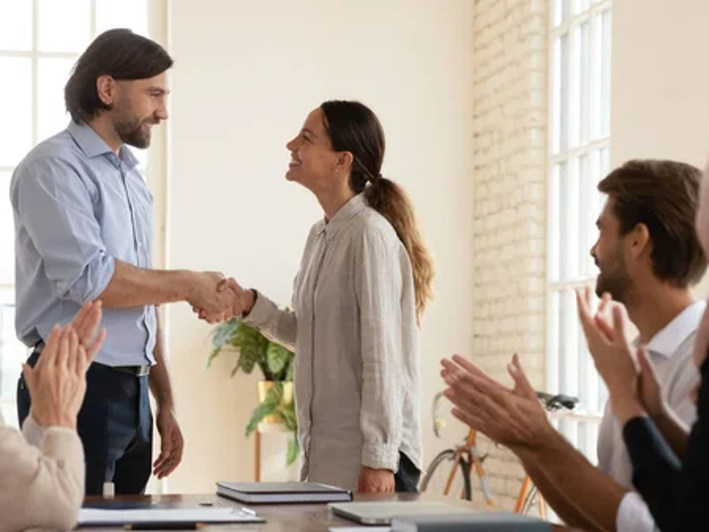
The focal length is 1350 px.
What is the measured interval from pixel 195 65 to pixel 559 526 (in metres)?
5.92

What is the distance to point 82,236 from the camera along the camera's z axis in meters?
3.57

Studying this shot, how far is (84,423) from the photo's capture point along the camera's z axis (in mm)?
3492

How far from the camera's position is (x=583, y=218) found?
282 inches

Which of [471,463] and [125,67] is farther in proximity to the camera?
[471,463]

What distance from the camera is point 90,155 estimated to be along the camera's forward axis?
3.77 meters

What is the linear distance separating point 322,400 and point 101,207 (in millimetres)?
811

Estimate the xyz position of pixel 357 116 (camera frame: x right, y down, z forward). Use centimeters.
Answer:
(1, -44, 395)

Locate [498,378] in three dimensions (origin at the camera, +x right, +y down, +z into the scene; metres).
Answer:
(0.84, 0.65, 7.89)

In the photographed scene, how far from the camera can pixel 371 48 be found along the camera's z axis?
8.36 meters

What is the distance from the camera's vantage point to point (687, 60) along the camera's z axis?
5.70 m

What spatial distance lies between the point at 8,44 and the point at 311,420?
16.4 feet

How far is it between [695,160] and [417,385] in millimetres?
2281

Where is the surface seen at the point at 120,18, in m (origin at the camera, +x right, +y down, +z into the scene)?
(-1.42, -1.50, 8.16)

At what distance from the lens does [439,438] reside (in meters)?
8.25

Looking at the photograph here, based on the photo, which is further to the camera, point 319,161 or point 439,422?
point 439,422

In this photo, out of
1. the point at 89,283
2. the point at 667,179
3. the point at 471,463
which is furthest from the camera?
the point at 471,463

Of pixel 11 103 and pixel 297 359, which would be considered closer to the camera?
pixel 297 359

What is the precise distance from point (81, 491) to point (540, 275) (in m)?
5.32

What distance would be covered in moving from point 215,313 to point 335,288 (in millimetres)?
471

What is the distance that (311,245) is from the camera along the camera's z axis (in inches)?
155

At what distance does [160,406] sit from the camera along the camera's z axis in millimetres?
3999

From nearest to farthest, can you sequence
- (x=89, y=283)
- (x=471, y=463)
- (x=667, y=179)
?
(x=667, y=179) → (x=89, y=283) → (x=471, y=463)
